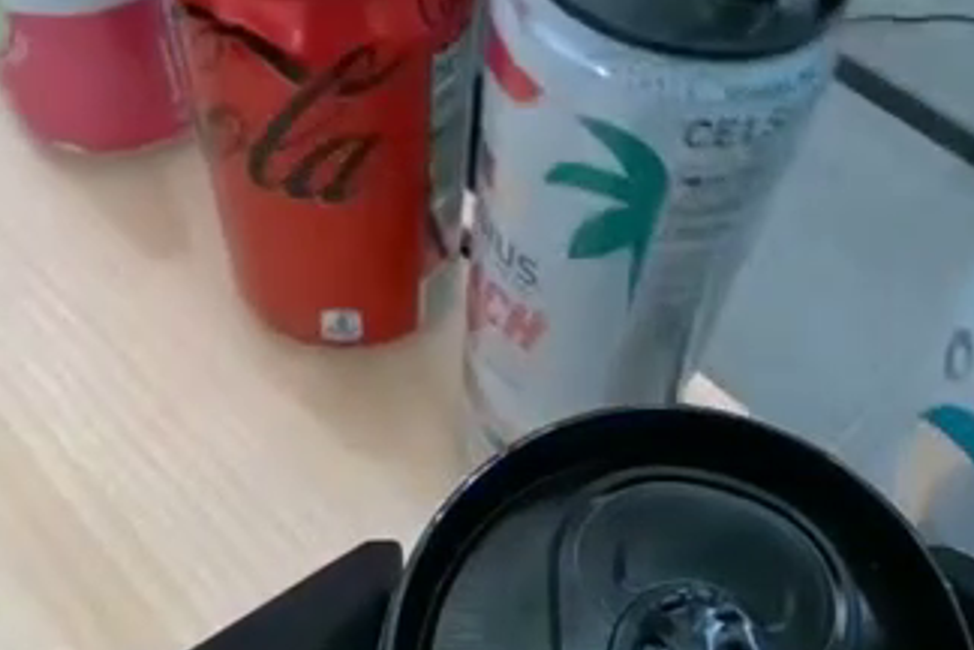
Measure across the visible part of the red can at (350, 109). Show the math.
Physical span ≈ 5.9 cm
Edge pixels: (193, 109), (458, 109)
Span in the image = 458 - 193 = 265 px
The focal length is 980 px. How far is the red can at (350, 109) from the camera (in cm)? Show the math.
Depth = focal length * physical span / span in the image = 980 * 5.9 / 265 = 21.8 cm
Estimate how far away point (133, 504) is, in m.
0.254
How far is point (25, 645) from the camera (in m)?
0.233
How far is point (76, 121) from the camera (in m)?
0.289
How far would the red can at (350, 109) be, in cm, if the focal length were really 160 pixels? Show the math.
Depth = focal length * physical span / span in the image = 160 * 5.9 / 265 = 3.6 cm
